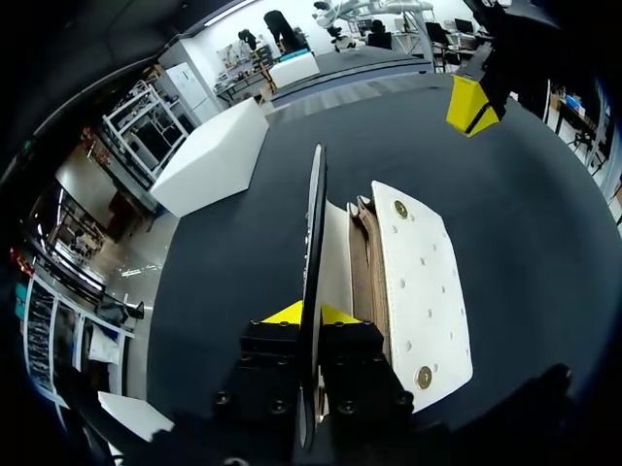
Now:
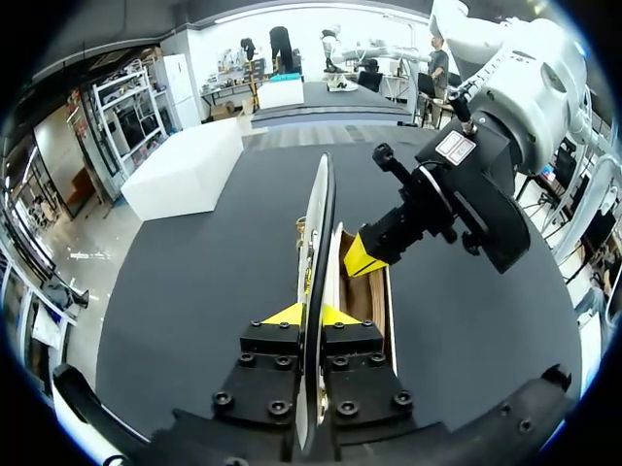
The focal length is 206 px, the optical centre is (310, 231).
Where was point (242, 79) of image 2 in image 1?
[252, 69]
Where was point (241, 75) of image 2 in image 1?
[250, 65]
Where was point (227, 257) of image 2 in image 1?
[268, 232]
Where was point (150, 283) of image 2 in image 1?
[191, 276]
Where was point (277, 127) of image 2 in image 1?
[299, 100]
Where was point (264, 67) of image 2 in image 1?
[271, 52]
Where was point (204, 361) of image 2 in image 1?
hidden
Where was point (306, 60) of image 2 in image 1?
[311, 36]
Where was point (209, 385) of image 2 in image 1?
hidden
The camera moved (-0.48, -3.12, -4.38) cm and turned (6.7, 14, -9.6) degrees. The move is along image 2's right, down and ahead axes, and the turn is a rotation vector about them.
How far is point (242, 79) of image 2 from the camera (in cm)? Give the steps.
Same point in image 1: (252, 69)
Lens distortion: too large to triangulate
Estimated depth ≈ 412.2 cm
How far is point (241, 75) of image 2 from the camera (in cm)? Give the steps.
Same point in image 1: (250, 65)
Lens distortion: too large to triangulate
Estimated depth ≈ 405.1 cm
